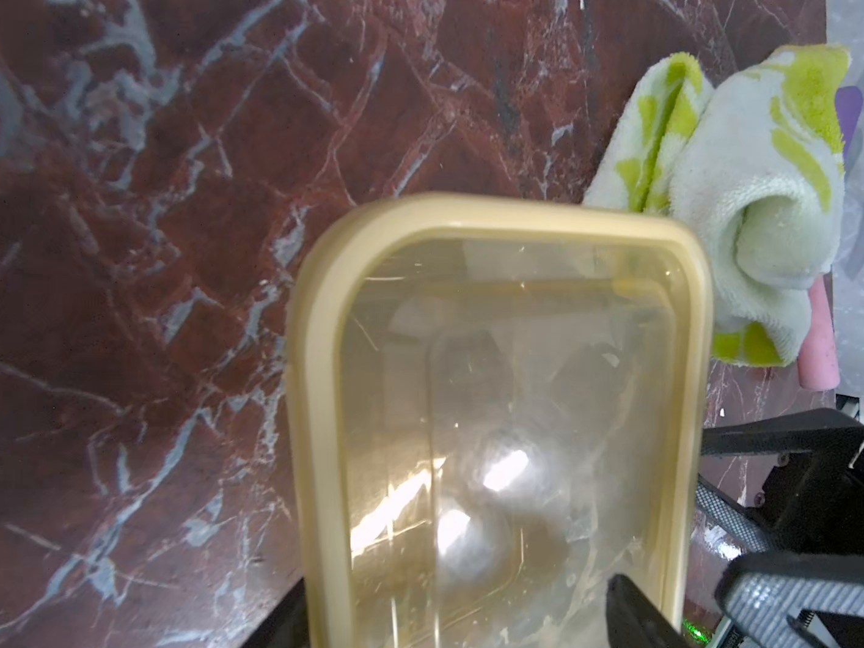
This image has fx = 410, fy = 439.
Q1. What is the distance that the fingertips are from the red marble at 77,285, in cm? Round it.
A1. Close to 12 cm.

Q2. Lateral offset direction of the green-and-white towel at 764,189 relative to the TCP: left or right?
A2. right

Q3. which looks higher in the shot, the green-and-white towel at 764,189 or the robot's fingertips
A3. In the shot, the green-and-white towel at 764,189 appears higher than the robot's fingertips.

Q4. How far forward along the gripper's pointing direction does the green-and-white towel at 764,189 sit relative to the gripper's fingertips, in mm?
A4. It's 95 mm.

